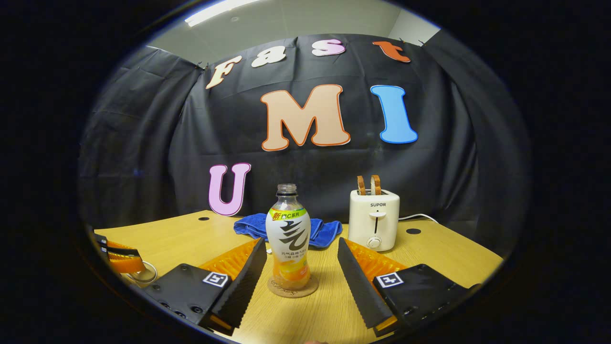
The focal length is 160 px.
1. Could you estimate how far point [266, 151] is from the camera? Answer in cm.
69.0
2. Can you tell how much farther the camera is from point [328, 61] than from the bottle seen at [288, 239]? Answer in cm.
41.8
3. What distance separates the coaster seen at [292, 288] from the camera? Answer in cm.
20.0
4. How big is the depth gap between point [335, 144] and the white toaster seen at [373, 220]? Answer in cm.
30.4
